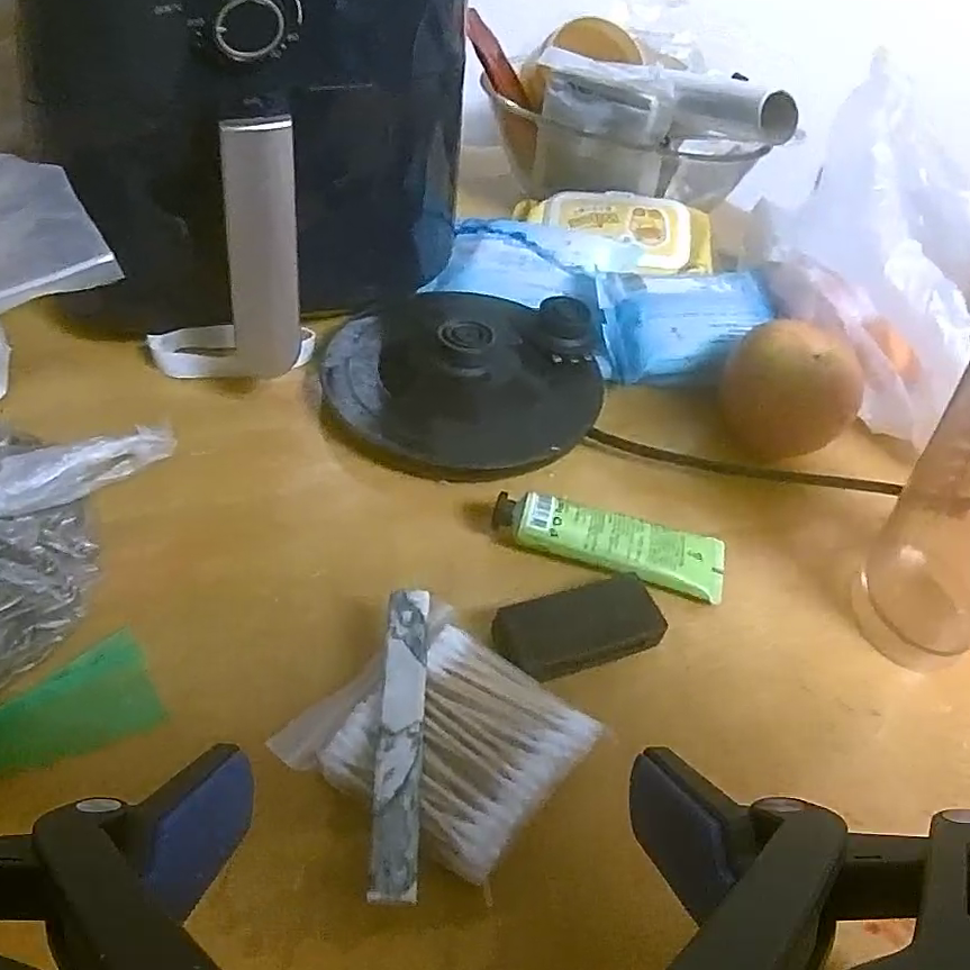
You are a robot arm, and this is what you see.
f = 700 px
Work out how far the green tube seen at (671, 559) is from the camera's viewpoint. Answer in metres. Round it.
0.22 metres

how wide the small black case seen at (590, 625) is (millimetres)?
25 millimetres

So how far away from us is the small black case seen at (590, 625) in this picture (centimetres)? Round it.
21 centimetres

